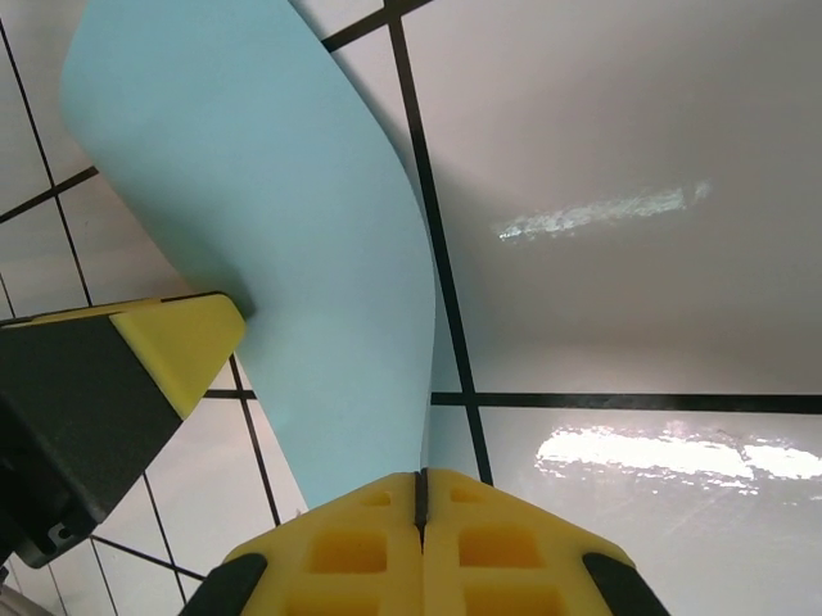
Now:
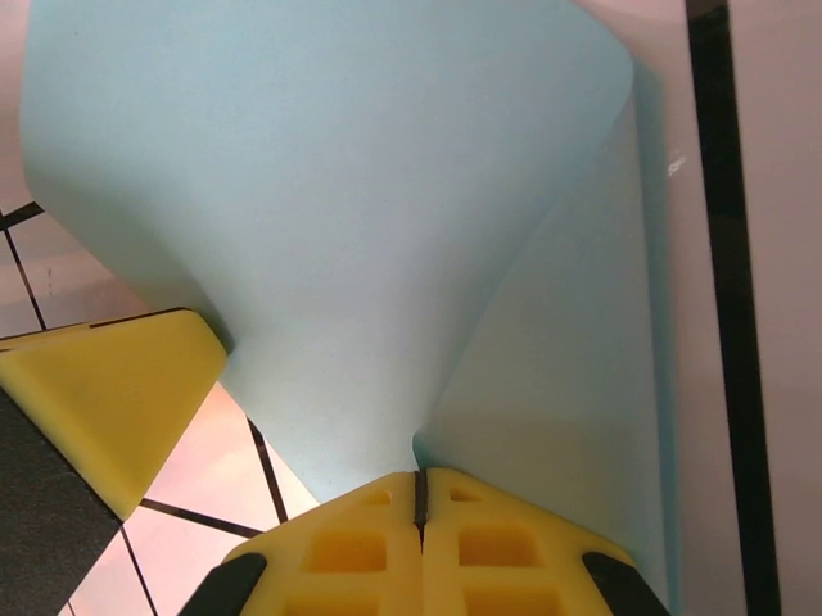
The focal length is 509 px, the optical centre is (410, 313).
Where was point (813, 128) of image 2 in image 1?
[443, 110]
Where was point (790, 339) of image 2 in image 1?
[450, 209]
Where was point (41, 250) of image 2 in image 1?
[81, 208]
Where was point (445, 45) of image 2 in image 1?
[306, 74]
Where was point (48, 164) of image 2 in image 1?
[91, 147]
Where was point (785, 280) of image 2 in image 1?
[444, 180]
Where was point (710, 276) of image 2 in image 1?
[419, 181]
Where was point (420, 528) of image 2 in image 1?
on the gripper
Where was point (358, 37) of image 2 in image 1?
[268, 69]
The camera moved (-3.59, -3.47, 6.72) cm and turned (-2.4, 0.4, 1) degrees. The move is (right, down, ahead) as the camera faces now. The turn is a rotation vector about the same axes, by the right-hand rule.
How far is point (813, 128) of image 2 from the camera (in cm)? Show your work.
Same point in image 1: (443, 110)
Lens distortion: small
Without the rotation = (443, 110) rotated by (2.4, -0.4, -1) degrees = (436, 84)
Shift in x = 436 − 813 = -377 px
Pixels from centre = 436 − 410 = 26 px
Depth = (focal length × move right − pixels from centre × move ahead) ÷ shift = (509 × (-3.59) − 26 × 6.72) ÷ (-377) = (-1827.31 − 174.72) ÷ (-377) = -2002.03 ÷ (-377) = 5.3 cm
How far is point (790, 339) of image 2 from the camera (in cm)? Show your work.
Same point in image 1: (450, 209)
Lens distortion: small
Without the rotation = (450, 209) rotated by (2.4, -0.4, -1) degrees = (445, 186)
Shift in x = 445 − 790 = -345 px
Pixels from centre = 445 − 410 = 35 px
Depth = (focal length × move right − pixels from centre × move ahead) ÷ shift = (509 × (-3.59) − 35 × 6.72) ÷ (-345) = (-1827.31 − 235.2) ÷ (-345) = -2062.51 ÷ (-345) = 6.0 cm
